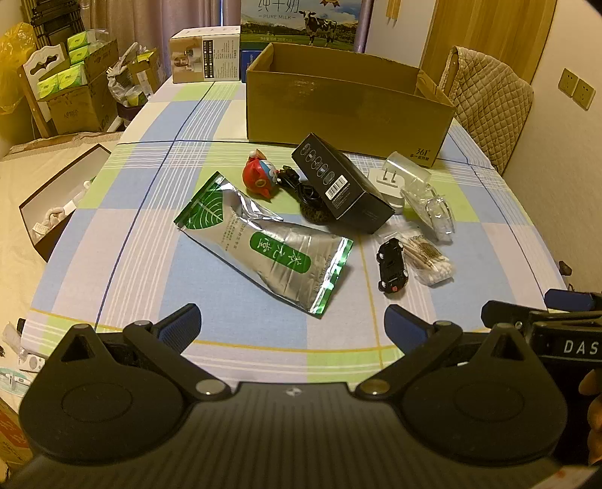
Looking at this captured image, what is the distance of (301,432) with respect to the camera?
0.151 ft

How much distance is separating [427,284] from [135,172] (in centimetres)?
46.6

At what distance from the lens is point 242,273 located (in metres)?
0.310

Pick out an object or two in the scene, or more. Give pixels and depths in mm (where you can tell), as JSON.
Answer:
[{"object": "silver foil pouch", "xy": [263, 241], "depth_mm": 285}, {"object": "dark coiled cable", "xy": [305, 192]}]

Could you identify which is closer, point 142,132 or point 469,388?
point 469,388

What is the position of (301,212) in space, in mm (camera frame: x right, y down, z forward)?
(10, -35, 366)

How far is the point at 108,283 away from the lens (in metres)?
0.282

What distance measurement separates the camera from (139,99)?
0.905 meters

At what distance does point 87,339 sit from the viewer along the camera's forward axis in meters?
0.069

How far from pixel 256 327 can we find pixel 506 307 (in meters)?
0.237

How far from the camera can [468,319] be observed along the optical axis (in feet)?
0.953

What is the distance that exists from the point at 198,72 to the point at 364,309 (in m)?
0.629

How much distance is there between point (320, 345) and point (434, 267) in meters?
0.163

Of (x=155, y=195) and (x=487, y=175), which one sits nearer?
(x=155, y=195)

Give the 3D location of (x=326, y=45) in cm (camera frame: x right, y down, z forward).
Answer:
(7.3, -43.8, 52.2)

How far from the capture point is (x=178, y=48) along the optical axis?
0.500 metres

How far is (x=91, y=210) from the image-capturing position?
34.6 centimetres

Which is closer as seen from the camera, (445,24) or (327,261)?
(327,261)
